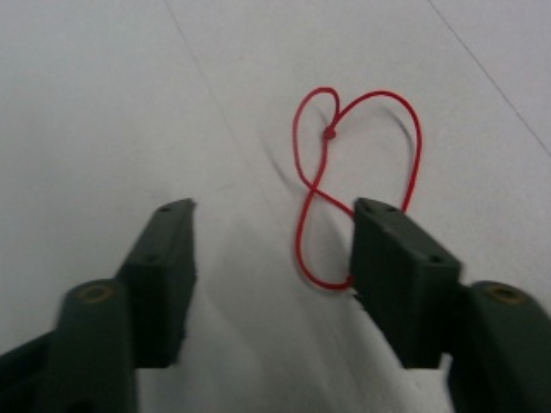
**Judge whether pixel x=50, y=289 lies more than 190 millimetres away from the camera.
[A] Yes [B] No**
B

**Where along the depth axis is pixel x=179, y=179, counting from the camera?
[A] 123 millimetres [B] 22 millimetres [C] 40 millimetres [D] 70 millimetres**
A

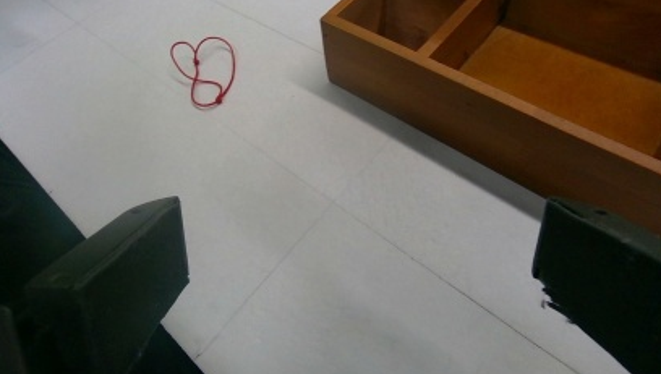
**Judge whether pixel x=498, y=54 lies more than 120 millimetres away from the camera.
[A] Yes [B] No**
A

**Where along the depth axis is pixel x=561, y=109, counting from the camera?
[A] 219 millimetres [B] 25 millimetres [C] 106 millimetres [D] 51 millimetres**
A

